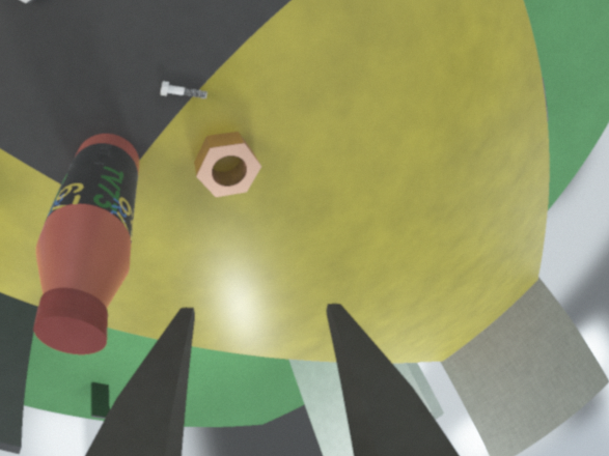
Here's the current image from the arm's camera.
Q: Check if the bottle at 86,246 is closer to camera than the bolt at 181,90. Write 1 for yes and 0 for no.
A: 1
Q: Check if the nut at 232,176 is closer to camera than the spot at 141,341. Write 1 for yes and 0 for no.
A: 1
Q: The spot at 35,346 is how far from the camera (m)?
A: Approx. 1.521 m.
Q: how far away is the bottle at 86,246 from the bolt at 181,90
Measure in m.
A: Approx. 0.110 m.
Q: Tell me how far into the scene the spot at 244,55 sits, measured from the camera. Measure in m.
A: Approx. 0.165 m.
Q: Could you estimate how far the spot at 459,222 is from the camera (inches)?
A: Approx. 15.8 in.
